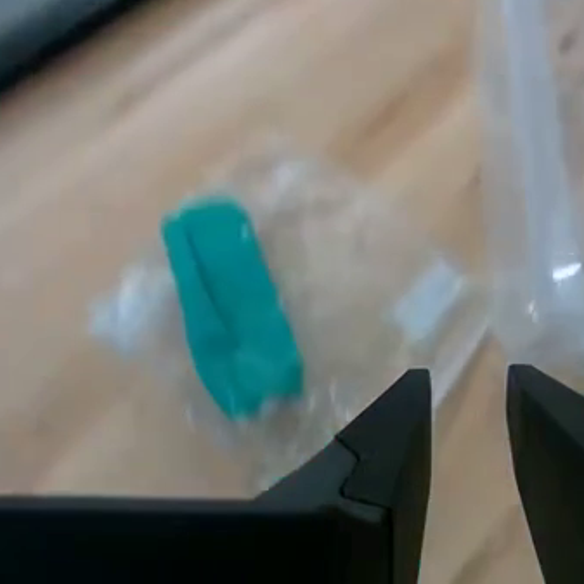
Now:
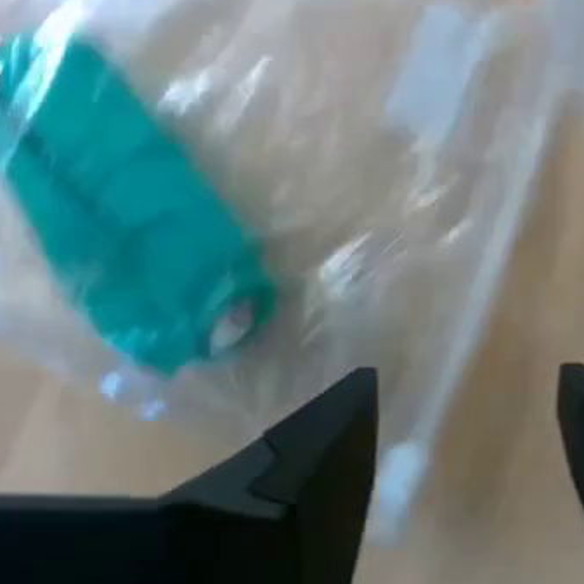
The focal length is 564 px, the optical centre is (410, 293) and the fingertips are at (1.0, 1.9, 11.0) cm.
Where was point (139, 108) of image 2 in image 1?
[259, 257]
